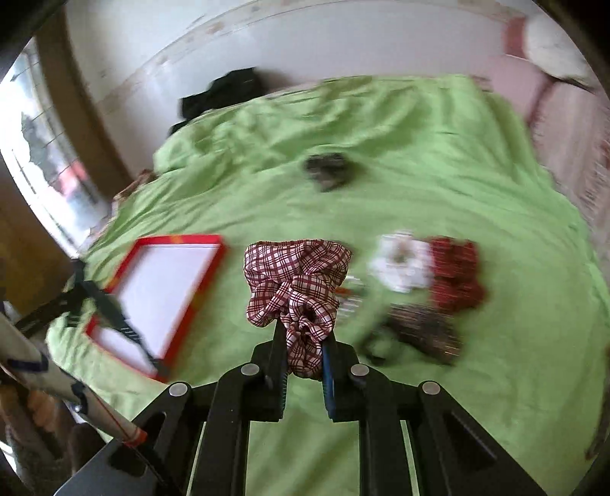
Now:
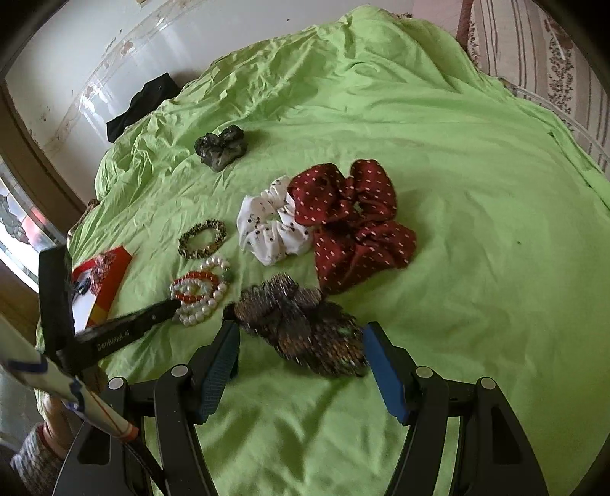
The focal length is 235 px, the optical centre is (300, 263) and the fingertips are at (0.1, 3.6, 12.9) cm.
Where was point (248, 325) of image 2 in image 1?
[407, 332]
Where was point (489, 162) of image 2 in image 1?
[529, 247]
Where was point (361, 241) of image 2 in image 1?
[458, 289]
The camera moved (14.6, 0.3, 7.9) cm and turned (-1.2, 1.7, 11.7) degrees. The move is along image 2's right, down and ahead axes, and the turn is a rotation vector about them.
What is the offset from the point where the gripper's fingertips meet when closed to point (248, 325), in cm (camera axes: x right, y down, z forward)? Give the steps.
Same point in image 1: (407, 332)
Lens distortion: too large to triangulate
Estimated depth ≈ 12.9 cm
Right of the camera ≈ -3.0 cm
Down from the camera ≈ 3.6 cm
From the fingertips = (right, down, depth) - fingertips = (-3.0, 3.6, 12.9) - (0.1, 3.6, 12.9) = (-3.1, 0.0, 0.0) cm
Between the fingers? maybe
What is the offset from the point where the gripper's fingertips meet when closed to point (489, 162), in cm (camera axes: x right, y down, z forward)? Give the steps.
Same point in image 1: (529, 247)
Lens distortion: noticeable, but triangulation still works here
Without the rotation = (529, 247) rotated by (1.2, -1.7, -11.7) degrees = (508, 198)
Shift in y = 198 - 162 = 36 px
Pixels from centre = 198 - 263 = -65 px
Depth = (focal length · move down - pixels from centre · move ahead) / shift = (235 · 0.3 - (-65) · 7.9) / 36 = (70.5 - (-513.5)) / 36 = 584 / 36 = 16.2 cm
Right of the camera ≈ 19.0 cm
Down from the camera ≈ -10.1 cm
From the fingertips = (right, down, depth) - fingertips = (19.0, -10.1, 16.2) - (0.1, 3.6, 12.9) = (18.9, -13.7, 3.3) cm
Between the fingers? no
